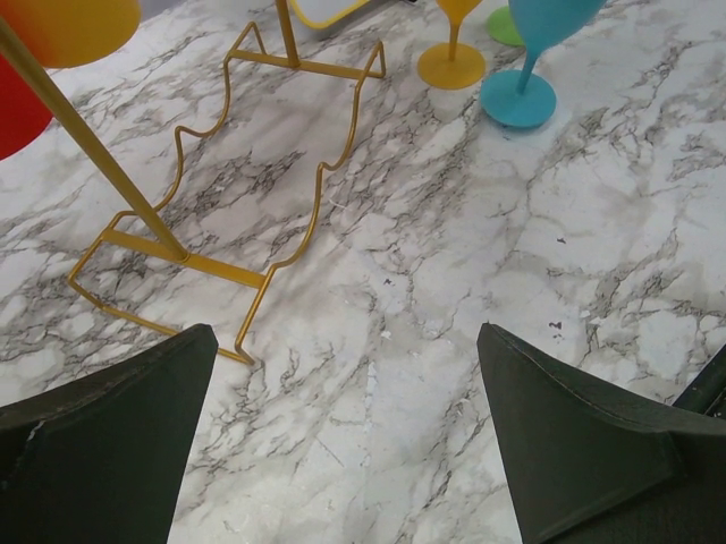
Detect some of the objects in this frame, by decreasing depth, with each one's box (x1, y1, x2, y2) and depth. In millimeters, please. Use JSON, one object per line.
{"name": "yellow plastic goblet", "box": [417, 0, 486, 90], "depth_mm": 487}
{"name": "blue plastic goblet", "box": [480, 0, 606, 128], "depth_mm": 433}
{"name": "yellow metal rack", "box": [0, 0, 386, 364], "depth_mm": 421}

